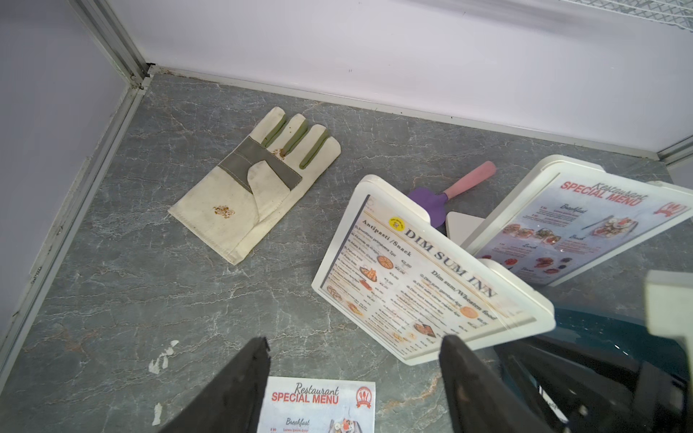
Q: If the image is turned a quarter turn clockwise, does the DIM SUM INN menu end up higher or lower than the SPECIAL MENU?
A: Higher
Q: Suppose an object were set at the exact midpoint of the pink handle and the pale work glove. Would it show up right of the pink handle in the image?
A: No
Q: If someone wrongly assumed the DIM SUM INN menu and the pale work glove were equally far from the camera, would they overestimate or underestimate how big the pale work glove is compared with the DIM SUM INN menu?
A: Underestimate
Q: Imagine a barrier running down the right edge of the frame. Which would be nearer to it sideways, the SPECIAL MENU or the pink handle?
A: The SPECIAL MENU
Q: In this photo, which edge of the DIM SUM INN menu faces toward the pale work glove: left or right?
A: Left
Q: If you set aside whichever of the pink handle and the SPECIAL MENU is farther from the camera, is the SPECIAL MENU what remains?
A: Yes
